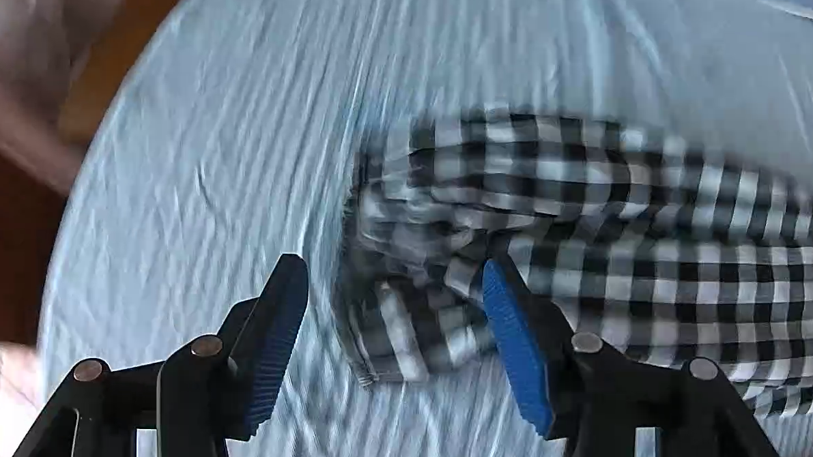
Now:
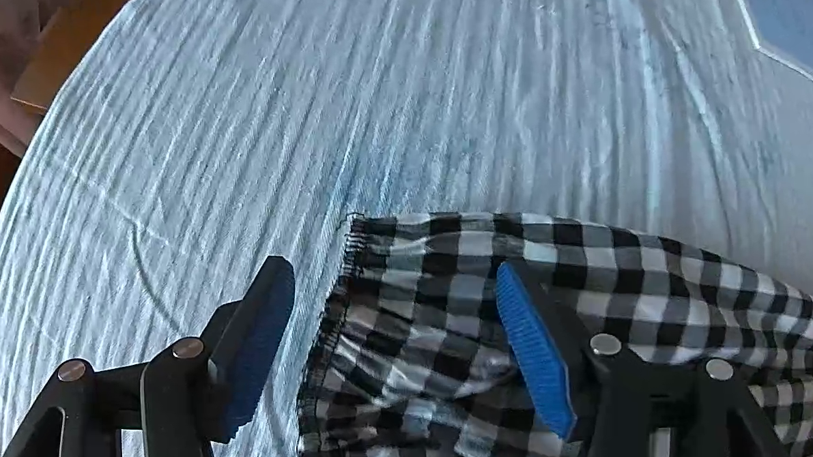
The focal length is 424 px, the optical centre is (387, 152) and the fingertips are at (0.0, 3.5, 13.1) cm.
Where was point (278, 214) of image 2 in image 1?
[308, 143]
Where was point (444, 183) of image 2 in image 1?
[426, 109]
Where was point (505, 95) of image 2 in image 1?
[469, 43]
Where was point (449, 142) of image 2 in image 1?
[428, 82]
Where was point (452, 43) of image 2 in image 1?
[427, 12]
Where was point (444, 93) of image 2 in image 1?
[421, 49]
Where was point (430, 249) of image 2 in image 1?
[413, 149]
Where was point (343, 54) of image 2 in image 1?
[346, 29]
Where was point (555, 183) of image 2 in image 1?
[513, 98]
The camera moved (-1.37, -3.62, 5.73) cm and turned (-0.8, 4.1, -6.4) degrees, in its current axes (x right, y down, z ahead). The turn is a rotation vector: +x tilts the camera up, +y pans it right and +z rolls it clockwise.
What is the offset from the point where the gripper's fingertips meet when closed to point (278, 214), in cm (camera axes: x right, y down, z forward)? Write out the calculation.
Same point in image 1: (308, 143)
Lens distortion: small
Corrected for the turn = (308, 143) rotated by (0.8, -4.1, 6.4) degrees = (278, 126)
Disparity in y = 126 - 214 = -88 px
Pixels from centre = 126 - 152 = -26 px
Depth = (focal length · move down - pixels from centre · move ahead) / disparity = (424 · (-3.62) - (-26) · 5.73) / (-88) = (-1534.88 - (-148.98)) / (-88) = -1385.9 / (-88) = 15.7 cm
Right of the camera ≈ -4.2 cm
Down from the camera ≈ 2.4 cm
From the fingertips = (right, down, depth) - fingertips = (-4.2, 2.4, 15.7) - (0.0, 3.5, 13.1) = (-4.2, -1.1, 2.6) cm
Is that point where the fingertips would close? no
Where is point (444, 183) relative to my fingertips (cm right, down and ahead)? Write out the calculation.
Same point in image 1: (426, 109)
Lens distortion: small
Corrected for the turn = (426, 109) rotated by (0.8, -4.1, 6.4) degrees = (401, 106)
Disparity in y = 106 - 183 = -77 px
Pixels from centre = 106 - 152 = -46 px
Depth = (focal length · move down - pixels from centre · move ahead) / disparity = (424 · (-3.62) - (-46) · 5.73) / (-77) = (-1534.88 - (-263.58)) / (-77) = -1271.3 / (-77) = 16.5 cm
Right of the camera = (x - centre x) · depth / focal length = (444 - 387) · 16.5 / 424 = 2.2 cm
Down from the camera = (y - centre y) · depth / focal length = (183 - 152) · 16.5 / 424 = 1.2 cm
From the fingertips = (right, down, depth) - fingertips = (2.2, 1.2, 16.5) - (0.0, 3.5, 13.1) = (2.2, -2.3, 3.4) cm
Is that point where the fingertips would close? no
